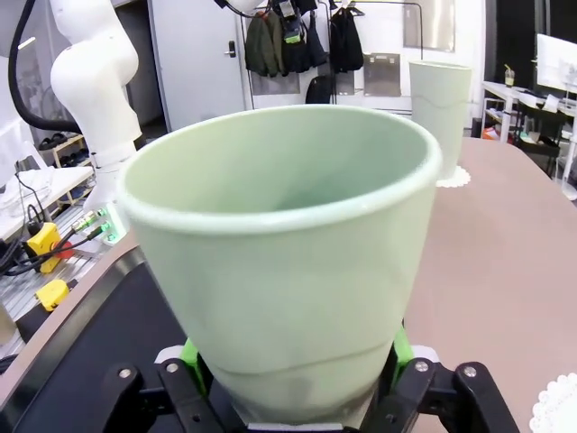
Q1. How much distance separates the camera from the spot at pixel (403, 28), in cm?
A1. 297.1cm

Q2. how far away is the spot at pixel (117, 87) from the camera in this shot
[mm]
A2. 475mm

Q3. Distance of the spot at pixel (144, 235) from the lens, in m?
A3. 0.063m

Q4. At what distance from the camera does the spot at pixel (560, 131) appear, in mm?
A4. 1847mm

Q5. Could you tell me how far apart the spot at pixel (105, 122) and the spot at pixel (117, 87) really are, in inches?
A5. 2.5in

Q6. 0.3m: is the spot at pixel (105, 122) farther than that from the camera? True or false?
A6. true

